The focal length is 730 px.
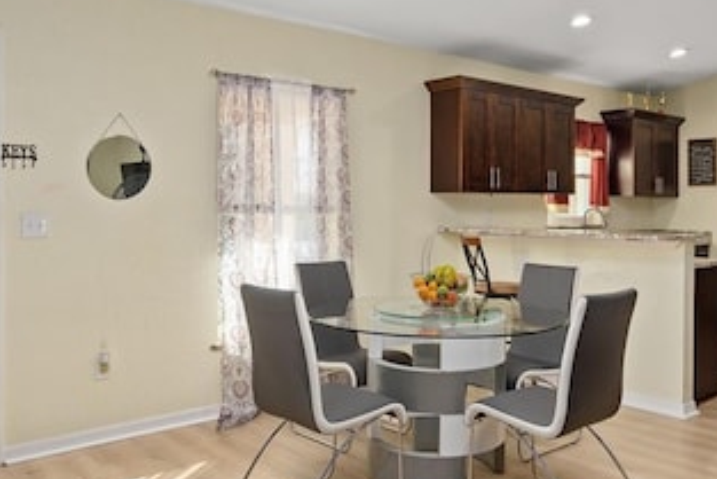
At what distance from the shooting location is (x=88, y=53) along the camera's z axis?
12.7 ft

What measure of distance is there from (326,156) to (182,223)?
107 cm

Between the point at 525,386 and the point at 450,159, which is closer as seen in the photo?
the point at 525,386

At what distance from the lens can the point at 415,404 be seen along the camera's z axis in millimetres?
3273

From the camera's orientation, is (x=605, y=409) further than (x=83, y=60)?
No

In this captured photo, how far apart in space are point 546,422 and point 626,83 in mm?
5350

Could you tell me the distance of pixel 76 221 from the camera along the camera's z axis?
3899 millimetres

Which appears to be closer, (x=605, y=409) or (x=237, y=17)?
(x=605, y=409)

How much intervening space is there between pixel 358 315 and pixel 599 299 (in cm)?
127

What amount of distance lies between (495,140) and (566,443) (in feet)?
8.16

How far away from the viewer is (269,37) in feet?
14.9

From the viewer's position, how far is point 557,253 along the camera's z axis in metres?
5.11

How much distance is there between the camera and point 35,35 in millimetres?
3708

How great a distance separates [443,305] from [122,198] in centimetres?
187

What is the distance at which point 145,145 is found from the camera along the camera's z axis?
4088mm

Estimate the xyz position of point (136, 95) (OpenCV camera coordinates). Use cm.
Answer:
(-122, -80, 404)

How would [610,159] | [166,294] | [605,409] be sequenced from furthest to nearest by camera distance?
[610,159], [166,294], [605,409]

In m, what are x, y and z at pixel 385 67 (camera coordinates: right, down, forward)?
(0.21, -1.26, 5.21)

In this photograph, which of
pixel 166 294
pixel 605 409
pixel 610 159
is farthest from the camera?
pixel 610 159

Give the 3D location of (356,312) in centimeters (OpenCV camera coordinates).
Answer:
(0, 35, 361)

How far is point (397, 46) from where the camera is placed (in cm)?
527

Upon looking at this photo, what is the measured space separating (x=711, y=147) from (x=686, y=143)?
0.94ft

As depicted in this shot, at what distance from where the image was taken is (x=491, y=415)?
2.91 metres
